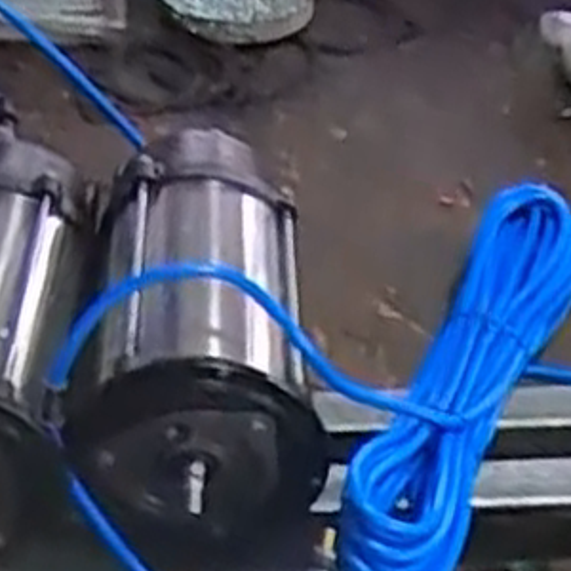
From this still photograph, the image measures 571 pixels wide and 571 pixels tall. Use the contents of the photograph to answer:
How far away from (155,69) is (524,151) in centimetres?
33.7

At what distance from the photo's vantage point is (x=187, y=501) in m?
0.707

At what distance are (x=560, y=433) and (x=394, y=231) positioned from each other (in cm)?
23.4

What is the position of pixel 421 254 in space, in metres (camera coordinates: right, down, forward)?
(0.100, -0.023, 0.970)

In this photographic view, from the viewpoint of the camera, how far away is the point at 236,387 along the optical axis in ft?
2.184

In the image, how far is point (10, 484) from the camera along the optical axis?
67.2 centimetres

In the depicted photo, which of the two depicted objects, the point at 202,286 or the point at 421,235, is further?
the point at 421,235

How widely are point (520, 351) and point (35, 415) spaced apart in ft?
1.065

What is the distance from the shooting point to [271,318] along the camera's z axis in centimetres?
68.6

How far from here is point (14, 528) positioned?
69.8 cm

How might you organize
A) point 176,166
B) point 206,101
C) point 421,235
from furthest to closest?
point 206,101 > point 421,235 > point 176,166

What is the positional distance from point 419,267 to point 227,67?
0.277 meters

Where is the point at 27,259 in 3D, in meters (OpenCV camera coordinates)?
(-0.146, -0.015, 0.739)

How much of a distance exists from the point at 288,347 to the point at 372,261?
0.941 feet

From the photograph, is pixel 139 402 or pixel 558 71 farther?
pixel 558 71

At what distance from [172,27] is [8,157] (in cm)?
37.5

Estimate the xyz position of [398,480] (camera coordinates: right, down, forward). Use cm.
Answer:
(6.4, 11.0, 75.1)

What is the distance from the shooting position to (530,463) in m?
0.799

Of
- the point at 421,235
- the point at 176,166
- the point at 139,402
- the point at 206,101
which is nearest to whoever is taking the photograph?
the point at 139,402

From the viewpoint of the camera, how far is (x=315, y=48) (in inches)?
44.74

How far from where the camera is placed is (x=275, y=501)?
712mm

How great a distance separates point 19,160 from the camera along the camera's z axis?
832 millimetres
